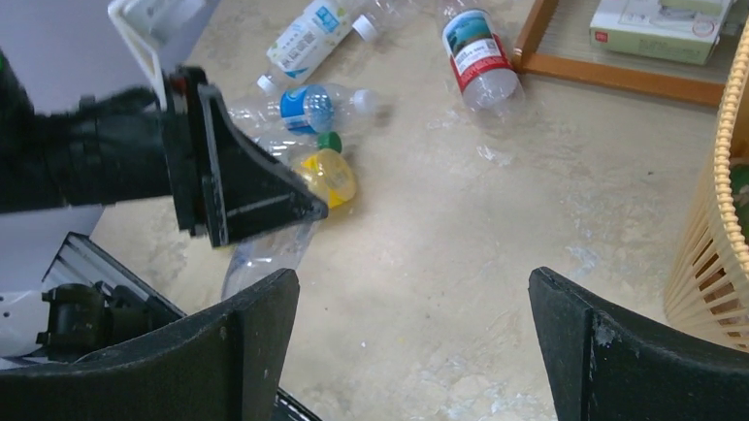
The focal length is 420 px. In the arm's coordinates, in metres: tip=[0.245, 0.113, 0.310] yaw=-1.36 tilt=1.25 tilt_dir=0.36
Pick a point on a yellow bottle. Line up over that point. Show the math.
Yellow bottle: at (322, 168)
Where the gripper would land: (536, 335)
Gap right in the picture ~ -0.211 m
Gap up in the picture ~ 0.187 m
Picture right, in the arm's axes = (cos(yaw), sin(yaw)) = (cos(-1.36), sin(-1.36)) = (0.209, -0.978)
Picture up, in the arm's axes = (-sin(yaw), cos(yaw)) = (0.978, 0.209)
Move = gap right * picture right + gap up * picture up = -0.211 * (0.209, -0.978) + 0.187 * (0.978, 0.209) = (0.139, 0.245) m
Goal = tip + move = (0.245, 0.113) + (0.139, 0.245) = (0.384, 0.358) m
Length of the move = sqrt(0.139**2 + 0.245**2) = 0.282 m
Lined up already (within 0.02 m)? 0.282 >= 0.02, so no
